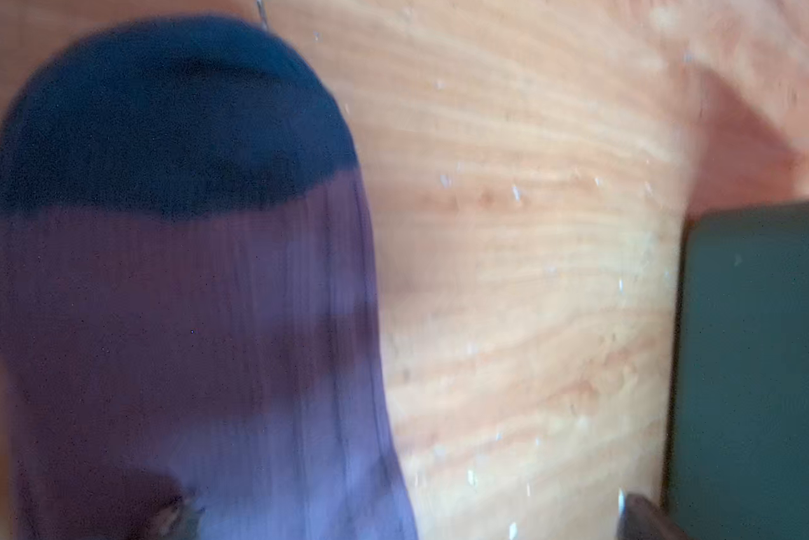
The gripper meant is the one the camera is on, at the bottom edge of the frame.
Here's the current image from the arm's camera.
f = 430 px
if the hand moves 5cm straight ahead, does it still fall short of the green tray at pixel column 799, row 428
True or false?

true

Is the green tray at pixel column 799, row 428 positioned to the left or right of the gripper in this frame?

right

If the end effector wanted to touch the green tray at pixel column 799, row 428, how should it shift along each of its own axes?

18.7cm to the right, then 6.2cm down, then 8.5cm forward

